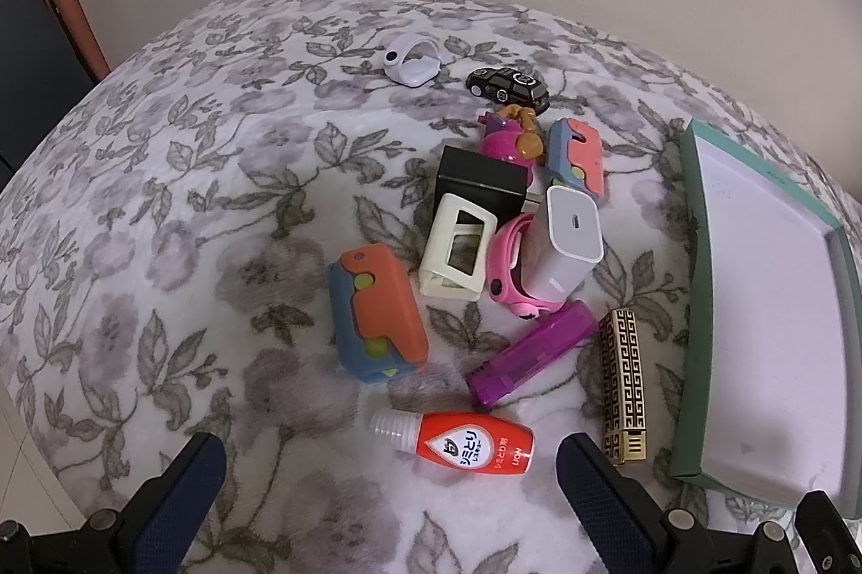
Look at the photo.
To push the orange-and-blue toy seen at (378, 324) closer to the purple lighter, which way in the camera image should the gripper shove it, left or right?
Right
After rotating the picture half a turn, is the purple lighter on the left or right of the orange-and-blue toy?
Left
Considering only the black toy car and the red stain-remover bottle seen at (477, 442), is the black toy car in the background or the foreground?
The background
